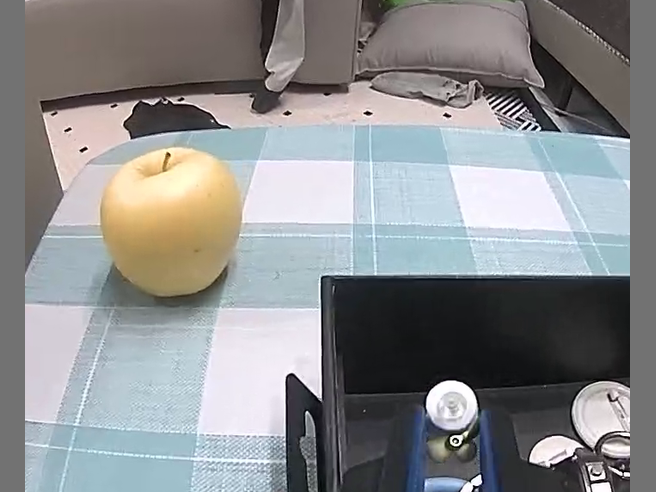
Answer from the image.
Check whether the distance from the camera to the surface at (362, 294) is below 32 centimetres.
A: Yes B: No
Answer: A
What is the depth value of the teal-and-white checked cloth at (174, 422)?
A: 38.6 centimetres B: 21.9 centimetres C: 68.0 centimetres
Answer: B
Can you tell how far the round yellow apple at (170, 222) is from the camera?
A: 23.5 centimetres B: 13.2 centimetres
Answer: A
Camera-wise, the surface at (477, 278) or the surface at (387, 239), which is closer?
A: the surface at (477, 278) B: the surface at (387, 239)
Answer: A
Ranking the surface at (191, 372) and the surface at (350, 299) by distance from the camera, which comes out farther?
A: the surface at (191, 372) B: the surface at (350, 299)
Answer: A
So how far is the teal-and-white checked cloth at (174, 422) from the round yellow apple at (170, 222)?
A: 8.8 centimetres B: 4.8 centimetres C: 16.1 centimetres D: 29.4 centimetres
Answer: A
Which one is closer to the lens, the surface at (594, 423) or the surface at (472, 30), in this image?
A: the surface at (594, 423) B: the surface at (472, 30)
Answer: A
